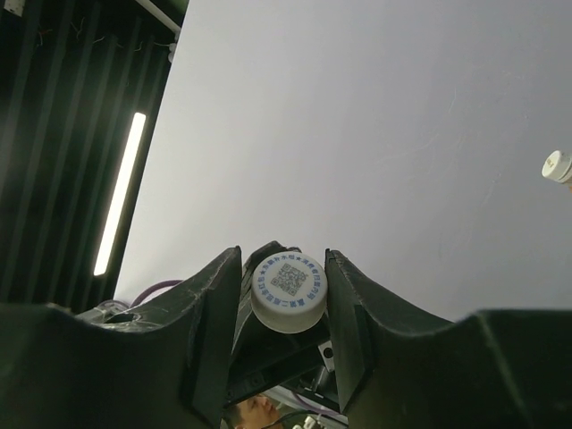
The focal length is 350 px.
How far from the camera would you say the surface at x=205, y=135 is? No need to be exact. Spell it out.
Eighty-three centimetres
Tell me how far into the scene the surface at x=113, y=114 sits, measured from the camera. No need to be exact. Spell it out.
Two hundred centimetres
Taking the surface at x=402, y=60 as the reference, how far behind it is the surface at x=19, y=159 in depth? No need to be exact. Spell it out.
One hundred one centimetres
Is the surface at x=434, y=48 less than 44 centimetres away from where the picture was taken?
No
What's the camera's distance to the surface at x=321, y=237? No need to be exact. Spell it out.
Seventy-seven centimetres
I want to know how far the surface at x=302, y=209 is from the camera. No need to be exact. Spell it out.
Seventy-eight centimetres
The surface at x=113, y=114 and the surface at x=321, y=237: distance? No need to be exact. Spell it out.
One hundred seventy-four centimetres
